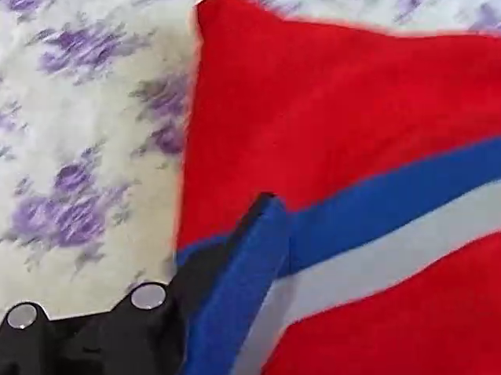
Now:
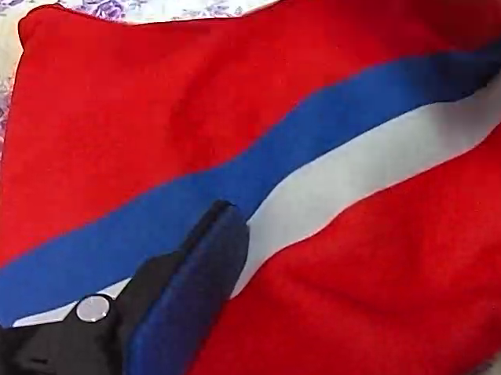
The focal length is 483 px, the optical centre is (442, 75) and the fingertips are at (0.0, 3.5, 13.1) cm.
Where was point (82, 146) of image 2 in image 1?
[261, 140]
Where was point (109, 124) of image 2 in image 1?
[289, 124]
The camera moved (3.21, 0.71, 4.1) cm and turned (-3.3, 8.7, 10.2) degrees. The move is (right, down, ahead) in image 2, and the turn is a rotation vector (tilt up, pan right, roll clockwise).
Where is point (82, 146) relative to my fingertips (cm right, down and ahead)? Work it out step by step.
In image 1: (261, 140)
Lens distortion: too large to triangulate
Estimated depth ≈ 11.9 cm
Right of the camera ≈ -11.3 cm
Down from the camera ≈ 2.2 cm
From the fingertips = (right, down, depth) - fingertips = (-11.3, 2.2, 11.9) - (0.0, 3.5, 13.1) = (-11.3, -1.3, -1.2) cm
Would the fingertips close on that exact spot? no
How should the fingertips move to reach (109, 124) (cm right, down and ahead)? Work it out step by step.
In image 1: (289, 124)
Lens distortion: too large to triangulate
Estimated depth ≈ 12.7 cm
Right of the camera ≈ -10.7 cm
Down from the camera ≈ 1.6 cm
From the fingertips = (right, down, depth) - fingertips = (-10.7, 1.6, 12.7) - (0.0, 3.5, 13.1) = (-10.7, -1.9, -0.4) cm
Would the fingertips close on that exact spot? no
